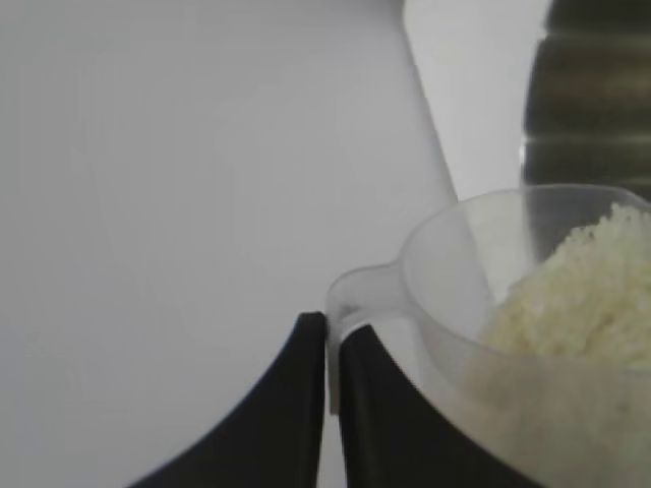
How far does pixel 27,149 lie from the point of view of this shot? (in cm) Pixel 27,149 sits about 48.2 centimeters away.
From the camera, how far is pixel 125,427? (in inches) The depth is 16.2 inches.
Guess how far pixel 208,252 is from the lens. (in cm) Roughly 48.1 centimeters.
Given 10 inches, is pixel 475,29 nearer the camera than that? No.
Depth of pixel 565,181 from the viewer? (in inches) Pixel 565,181 sits about 8.6 inches away.
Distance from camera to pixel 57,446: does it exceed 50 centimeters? No.
